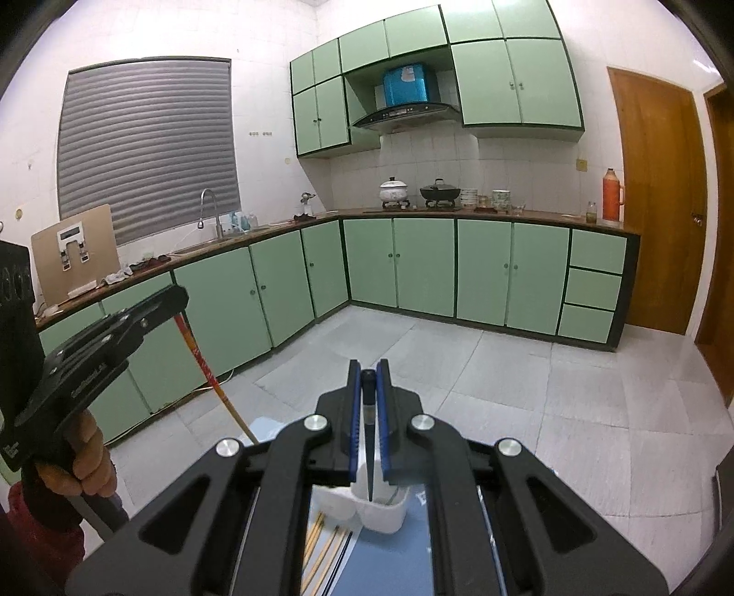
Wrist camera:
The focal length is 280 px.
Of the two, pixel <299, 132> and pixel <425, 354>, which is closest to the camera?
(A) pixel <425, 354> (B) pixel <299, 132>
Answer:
(A)
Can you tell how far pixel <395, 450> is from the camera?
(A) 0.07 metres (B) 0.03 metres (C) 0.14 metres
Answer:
(A)
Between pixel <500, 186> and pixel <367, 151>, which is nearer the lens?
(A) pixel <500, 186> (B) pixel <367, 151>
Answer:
(A)
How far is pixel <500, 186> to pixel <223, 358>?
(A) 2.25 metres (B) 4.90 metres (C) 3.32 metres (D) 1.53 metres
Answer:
(A)
